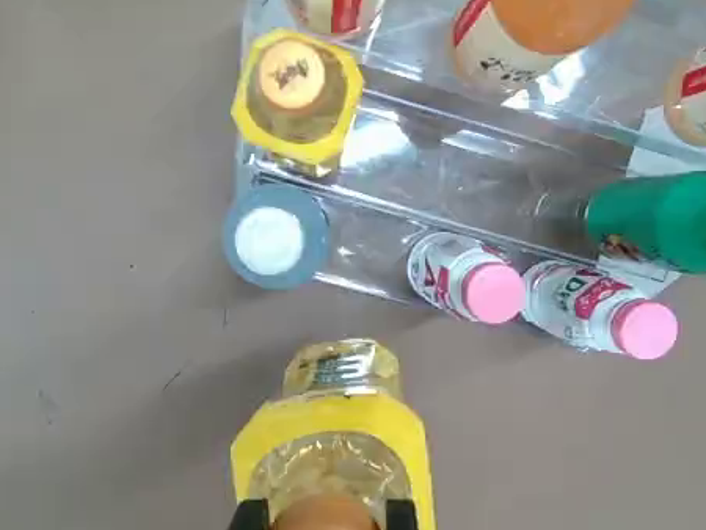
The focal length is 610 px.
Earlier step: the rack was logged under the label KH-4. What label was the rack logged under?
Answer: KH-4
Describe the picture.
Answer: A gripper camera looks down at a clear tiered rack holding assorted small bottles, with a yellow-collared bottle in front of it at the bottom of the view.
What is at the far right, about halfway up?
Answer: It is a green bottle or container lying across the clear rack.
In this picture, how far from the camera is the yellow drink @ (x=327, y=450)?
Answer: 17.4 cm
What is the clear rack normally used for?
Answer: It is used to hold and display items such as bottles in rows.
